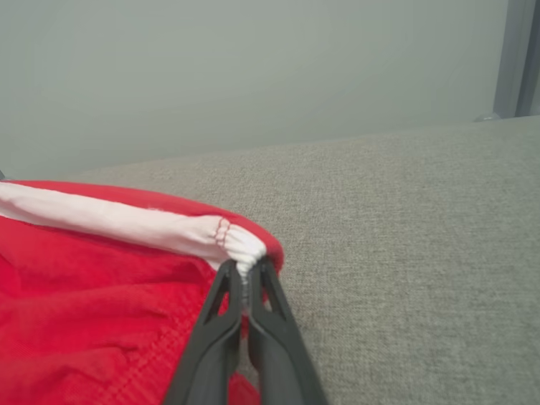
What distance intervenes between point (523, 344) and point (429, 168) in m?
0.119

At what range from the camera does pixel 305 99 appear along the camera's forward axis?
0.551 metres

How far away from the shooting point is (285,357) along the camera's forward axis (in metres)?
0.068

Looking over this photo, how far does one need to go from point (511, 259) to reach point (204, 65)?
502 millimetres

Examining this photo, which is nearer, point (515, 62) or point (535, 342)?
point (535, 342)

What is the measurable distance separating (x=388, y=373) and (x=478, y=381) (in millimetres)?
26

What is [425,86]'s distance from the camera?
51.9 cm

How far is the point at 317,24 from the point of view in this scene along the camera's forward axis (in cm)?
49.7

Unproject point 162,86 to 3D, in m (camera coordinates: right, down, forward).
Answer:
(-0.173, -0.185, 0.573)

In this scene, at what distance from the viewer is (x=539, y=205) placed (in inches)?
6.61

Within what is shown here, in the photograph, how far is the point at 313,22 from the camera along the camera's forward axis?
0.495 m

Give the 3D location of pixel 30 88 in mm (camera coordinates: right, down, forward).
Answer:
(-423, -202, 606)

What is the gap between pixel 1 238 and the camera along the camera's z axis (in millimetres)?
184

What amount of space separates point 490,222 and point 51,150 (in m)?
0.747

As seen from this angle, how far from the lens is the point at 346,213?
0.621ft

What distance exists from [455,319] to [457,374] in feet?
0.070

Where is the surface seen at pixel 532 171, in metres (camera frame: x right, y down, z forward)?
(0.134, -0.015, 0.192)

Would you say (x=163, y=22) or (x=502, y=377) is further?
(x=163, y=22)

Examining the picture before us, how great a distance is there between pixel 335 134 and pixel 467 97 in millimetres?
180

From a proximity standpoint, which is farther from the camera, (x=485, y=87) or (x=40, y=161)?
(x=40, y=161)

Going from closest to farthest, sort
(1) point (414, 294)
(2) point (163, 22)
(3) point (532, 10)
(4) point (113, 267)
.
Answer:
(1) point (414, 294)
(4) point (113, 267)
(3) point (532, 10)
(2) point (163, 22)

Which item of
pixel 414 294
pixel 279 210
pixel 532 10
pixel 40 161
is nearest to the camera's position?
pixel 414 294

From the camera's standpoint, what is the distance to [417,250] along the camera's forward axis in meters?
0.156
